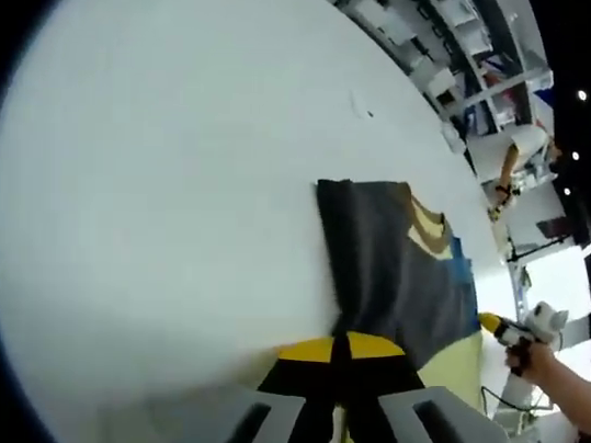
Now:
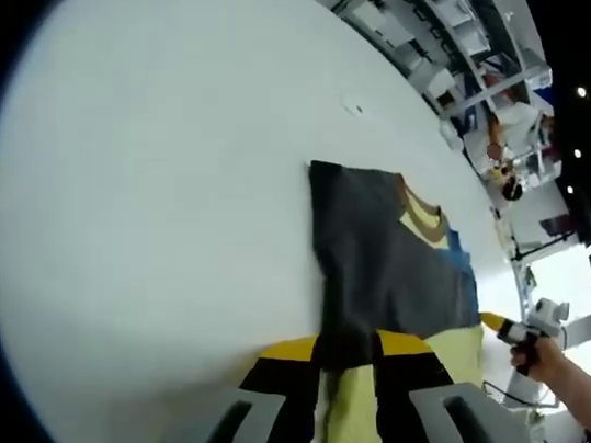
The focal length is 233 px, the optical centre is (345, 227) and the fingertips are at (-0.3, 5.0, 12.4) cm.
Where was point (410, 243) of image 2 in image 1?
[417, 258]
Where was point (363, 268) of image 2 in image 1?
[374, 285]
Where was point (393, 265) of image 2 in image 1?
[401, 281]
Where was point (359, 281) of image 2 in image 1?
[368, 294]
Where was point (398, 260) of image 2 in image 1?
[406, 276]
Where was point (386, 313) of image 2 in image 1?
[395, 325]
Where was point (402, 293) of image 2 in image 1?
[410, 305]
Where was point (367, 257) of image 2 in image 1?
[378, 274]
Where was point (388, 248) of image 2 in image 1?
[397, 265]
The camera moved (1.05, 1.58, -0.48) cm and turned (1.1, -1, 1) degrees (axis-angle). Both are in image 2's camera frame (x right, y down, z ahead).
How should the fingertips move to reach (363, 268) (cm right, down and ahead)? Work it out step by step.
In image 1: (374, 285)
Lens distortion: too large to triangulate
Depth ≈ 16.0 cm
Right of the camera = (x - centre x) × depth / focal length = (363 - 345) × 16.0 / 233 = 1.2 cm
Down from the camera = (y - centre y) × depth / focal length = (268 - 227) × 16.0 / 233 = 2.8 cm
Offset = (right, down, depth) - fingertips = (1.2, 2.8, 16.0) - (-0.3, 5.0, 12.4) = (1.5, -2.2, 3.6) cm
Between the fingers? no
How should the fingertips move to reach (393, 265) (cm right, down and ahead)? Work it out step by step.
In image 1: (401, 281)
Lens distortion: small
Without the rotation = (401, 281) rotated by (-1.1, 1, -1) degrees = (407, 285)
Disparity in y = 285 - 265 = 20 px
Pixels from centre = 285 - 227 = 58 px
Depth = (focal length × move down - pixels from centre × move ahead) / disparity = (233 × 1.58 - 58 × (-0.48)) / 20 = (368.14 - (-27.84)) / 20 = 395.98 / 20 = 19.8 cm
Right of the camera = (x - centre x) × depth / focal length = (393 - 345) × 19.8 / 233 = 4.1 cm
Down from the camera = (y - centre y) × depth / focal length = (265 - 227) × 19.8 / 233 = 3.2 cm
Offset = (right, down, depth) - fingertips = (4.1, 3.2, 19.8) - (-0.3, 5.0, 12.4) = (4.4, -1.8, 7.4) cm
Between the fingers? no
